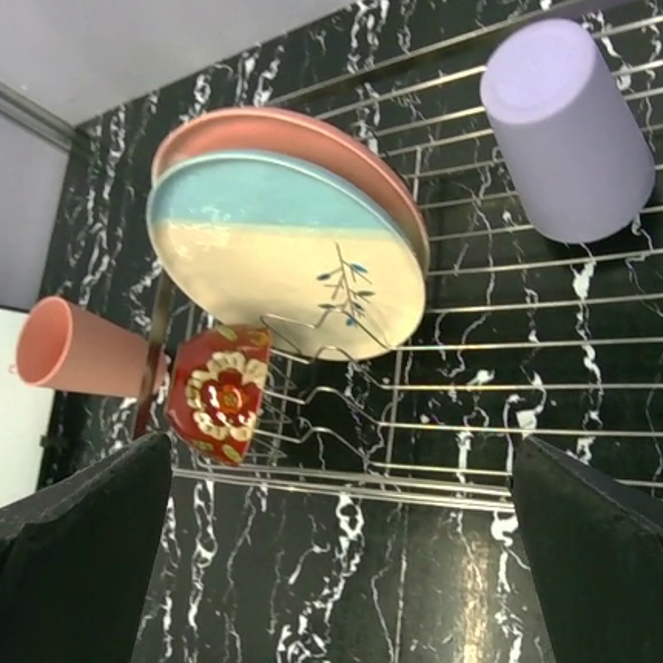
**Question:** Suppose you stand behind the camera facing the same way. Which shoulder, right or left, is the red bowl @ (221,366) closer to?
1. right
2. left
**Answer:** 2

**Question:** If you stood beside the camera facing the same way as the lens, which side is the red bowl @ (221,366) on, left or right?
1. left
2. right
**Answer:** 1

**Question:** Which way should the camera pan to bring the pink cup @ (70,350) to the centre of the view, left or right?
1. right
2. left
**Answer:** 2

